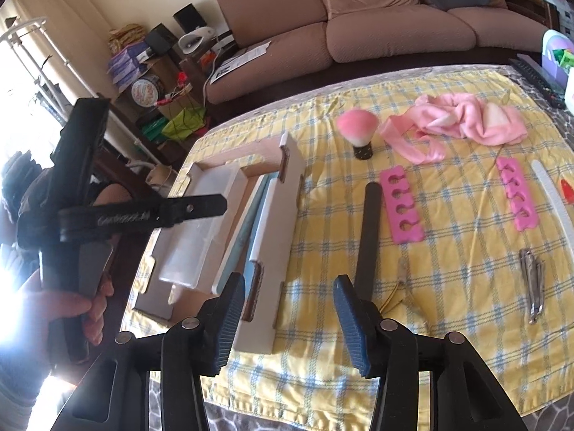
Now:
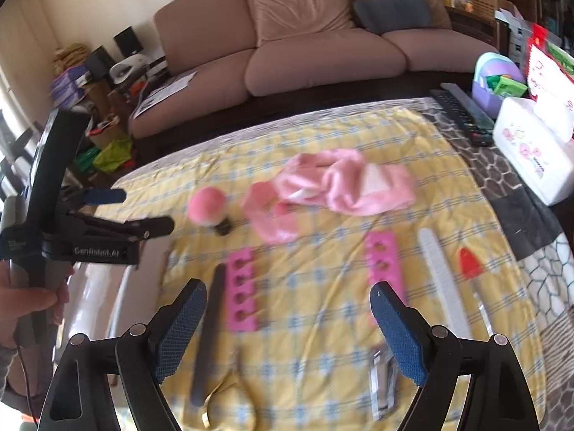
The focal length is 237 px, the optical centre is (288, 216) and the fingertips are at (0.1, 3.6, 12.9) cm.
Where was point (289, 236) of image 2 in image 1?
[438, 156]
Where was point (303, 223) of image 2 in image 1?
[445, 147]
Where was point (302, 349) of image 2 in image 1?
[467, 255]
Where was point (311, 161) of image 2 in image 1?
[436, 101]
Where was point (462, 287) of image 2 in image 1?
[568, 208]
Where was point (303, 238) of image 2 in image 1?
[446, 160]
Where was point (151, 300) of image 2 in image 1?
[291, 221]
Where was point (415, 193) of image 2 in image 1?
[526, 129]
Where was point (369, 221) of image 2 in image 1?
[494, 150]
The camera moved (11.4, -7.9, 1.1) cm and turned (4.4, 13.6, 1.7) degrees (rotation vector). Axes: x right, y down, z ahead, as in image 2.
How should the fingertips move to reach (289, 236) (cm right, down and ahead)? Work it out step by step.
Same point in image 1: (438, 156)
Lens distortion: too large to triangulate
Estimated depth: about 28.0 cm
Right of the camera = (x - centre x) * depth / focal length = (289 - 288) * 28.0 / 237 = 0.1 cm
Down from the camera = (y - centre y) * depth / focal length = (236 - 216) * 28.0 / 237 = 2.4 cm
Offset = (right, down, depth) - fingertips = (0.1, 2.4, 28.0) - (0.1, 3.6, 12.9) = (0.0, -1.2, 15.1) cm
Is that point where the fingertips would close? no
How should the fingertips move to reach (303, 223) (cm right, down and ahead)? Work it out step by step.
Same point in image 1: (445, 147)
Lens distortion: too large to triangulate
Estimated depth: about 28.6 cm
Right of the camera: about 1.9 cm
Down from the camera: about 0.7 cm
Offset = (right, down, depth) - fingertips = (1.9, 0.7, 28.6) - (0.1, 3.6, 12.9) = (1.8, -2.9, 15.7) cm
Is that point where the fingertips would close? no
